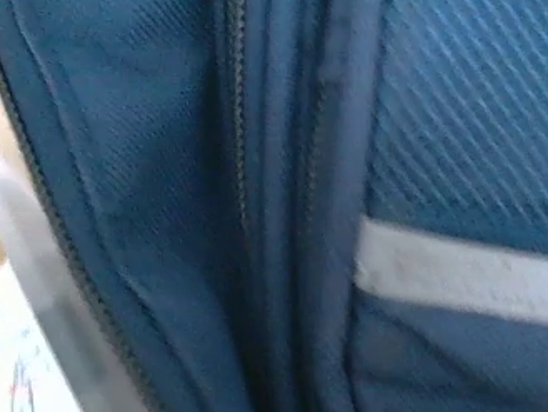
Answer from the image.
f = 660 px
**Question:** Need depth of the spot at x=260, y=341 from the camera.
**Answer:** 3.7 inches

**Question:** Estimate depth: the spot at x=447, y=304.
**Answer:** 3.2 inches

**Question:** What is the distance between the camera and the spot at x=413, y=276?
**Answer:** 3.2 inches

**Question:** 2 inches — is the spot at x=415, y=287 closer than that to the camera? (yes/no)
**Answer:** no

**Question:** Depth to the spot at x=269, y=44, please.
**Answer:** 3.3 inches

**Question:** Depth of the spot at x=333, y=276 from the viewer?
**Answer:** 3.3 inches

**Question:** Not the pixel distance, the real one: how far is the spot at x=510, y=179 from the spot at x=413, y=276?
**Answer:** 0.7 inches

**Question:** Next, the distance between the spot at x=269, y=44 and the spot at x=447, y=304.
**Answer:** 1.6 inches

